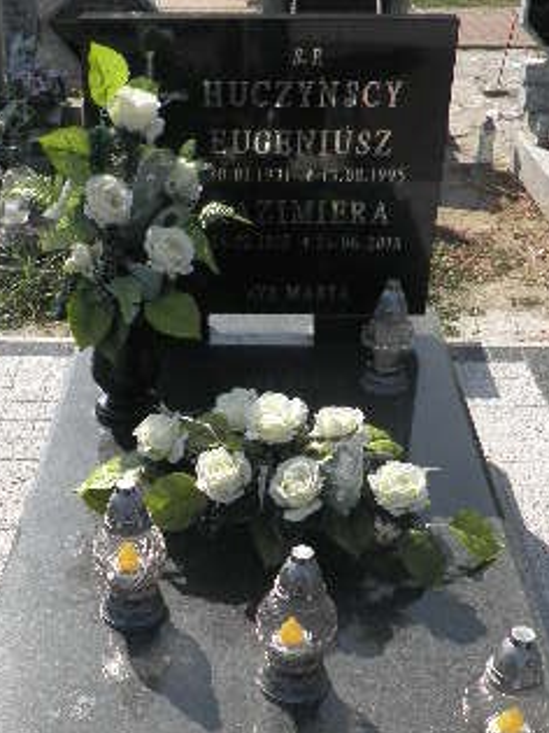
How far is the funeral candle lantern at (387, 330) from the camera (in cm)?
233.4
